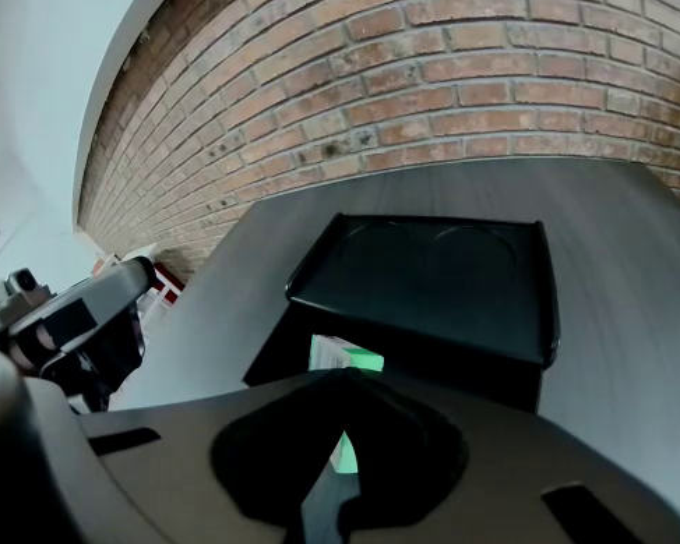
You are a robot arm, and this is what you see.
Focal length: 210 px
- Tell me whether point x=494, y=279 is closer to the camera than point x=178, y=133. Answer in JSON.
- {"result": true}
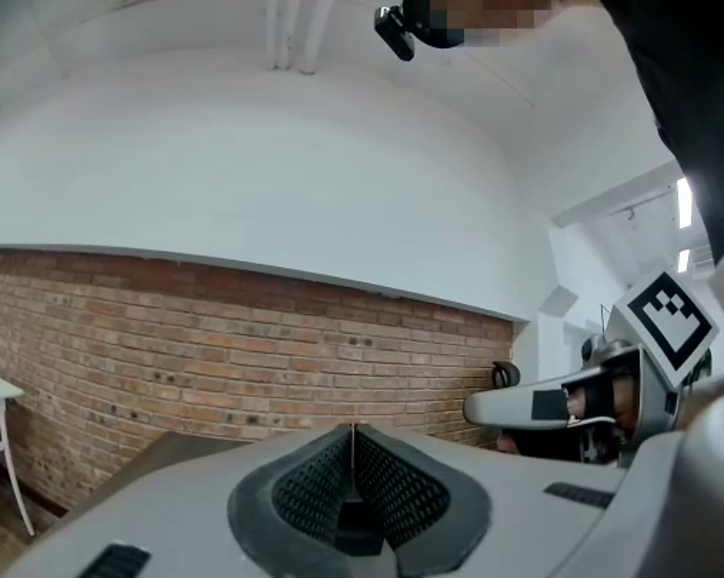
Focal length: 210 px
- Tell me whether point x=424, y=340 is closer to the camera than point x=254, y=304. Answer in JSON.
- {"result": false}
